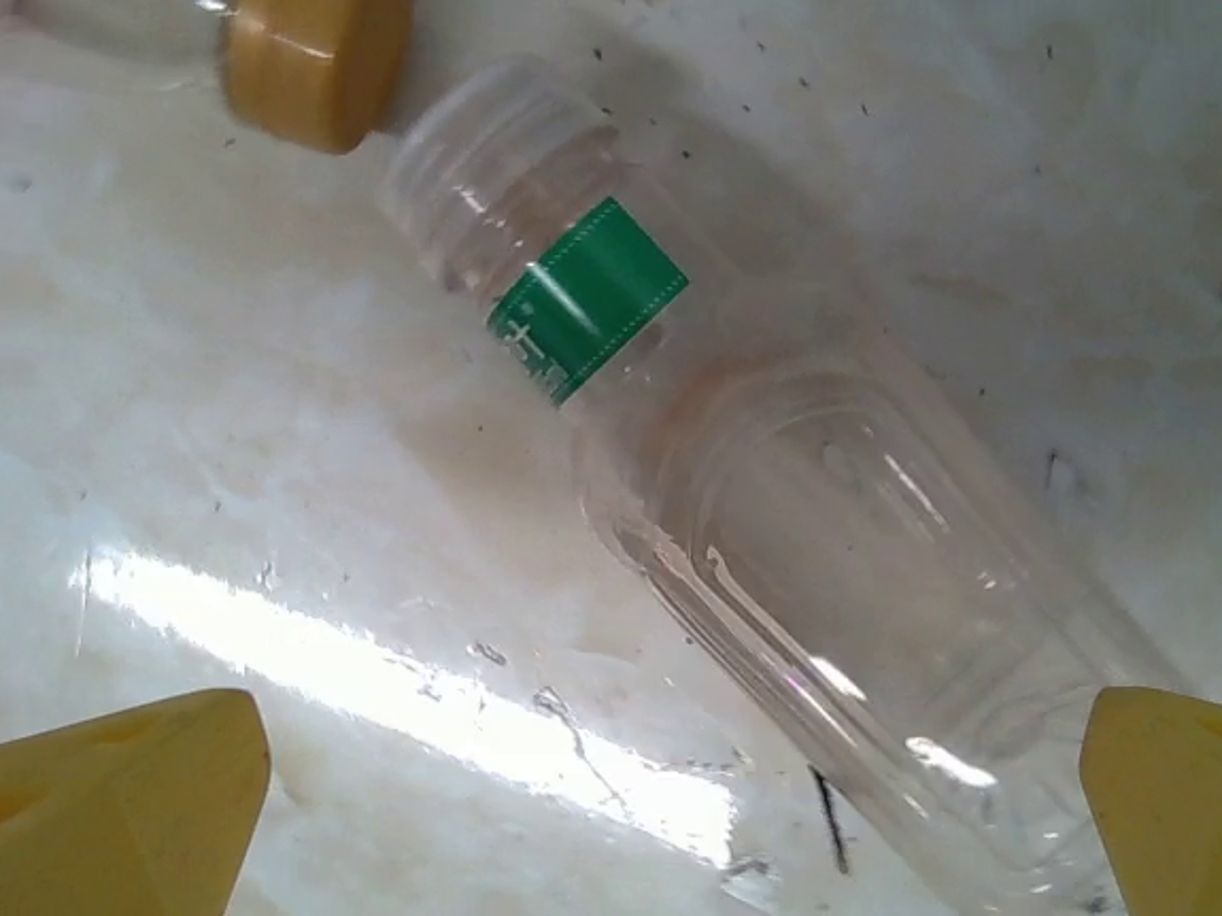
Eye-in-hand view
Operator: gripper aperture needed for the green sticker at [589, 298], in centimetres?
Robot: roughly 1.8 cm
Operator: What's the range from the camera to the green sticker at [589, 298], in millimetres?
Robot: roughly 127 mm
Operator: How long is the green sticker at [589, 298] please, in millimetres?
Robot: roughly 28 mm
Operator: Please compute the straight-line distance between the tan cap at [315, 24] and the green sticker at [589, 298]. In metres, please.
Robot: roughly 0.063 m
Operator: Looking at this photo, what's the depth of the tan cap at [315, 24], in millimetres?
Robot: roughly 132 mm
